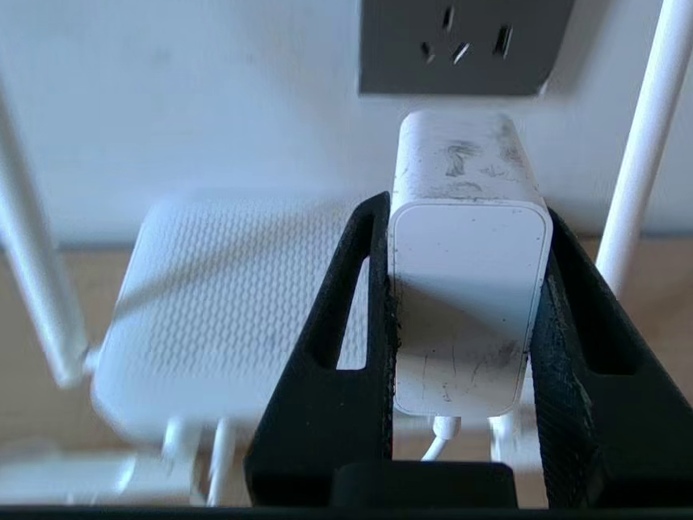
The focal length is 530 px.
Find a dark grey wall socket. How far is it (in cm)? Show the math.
Position in the image: (470, 16)
Edges: (361, 16), (569, 16)
Size in the image = 569 - 361 = 208 px
Real size ~ 9.0 cm
Depth = focal length * real size / size in the image = 530 * 9.0 / 208 = 22.9 cm
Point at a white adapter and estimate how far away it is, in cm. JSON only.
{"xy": [467, 262], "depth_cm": 10.0}
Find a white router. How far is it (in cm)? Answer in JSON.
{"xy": [215, 302], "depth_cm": 25.1}
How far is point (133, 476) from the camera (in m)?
0.216
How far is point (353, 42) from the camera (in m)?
0.231
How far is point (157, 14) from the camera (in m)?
0.212
